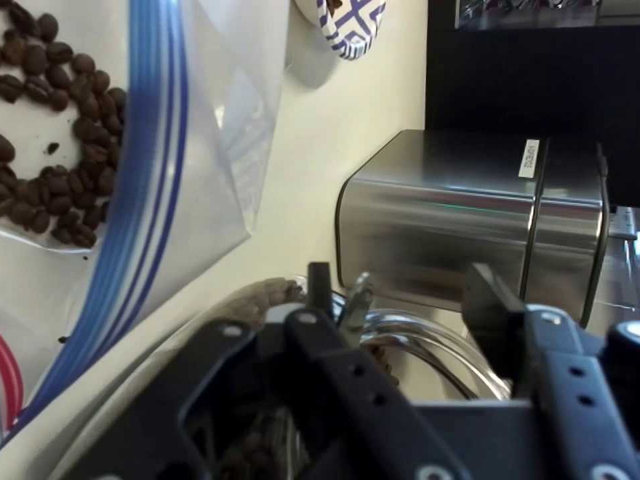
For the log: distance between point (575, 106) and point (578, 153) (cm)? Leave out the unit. 17.5
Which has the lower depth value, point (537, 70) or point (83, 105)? point (83, 105)
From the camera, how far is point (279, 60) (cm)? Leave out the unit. 15.8
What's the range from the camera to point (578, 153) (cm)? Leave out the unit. 49.2
